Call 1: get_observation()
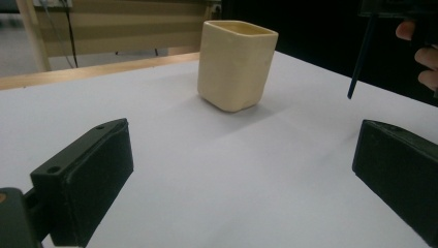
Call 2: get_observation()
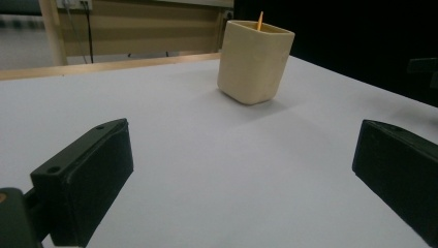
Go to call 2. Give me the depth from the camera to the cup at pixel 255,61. 0.310m
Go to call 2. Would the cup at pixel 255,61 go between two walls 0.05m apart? No
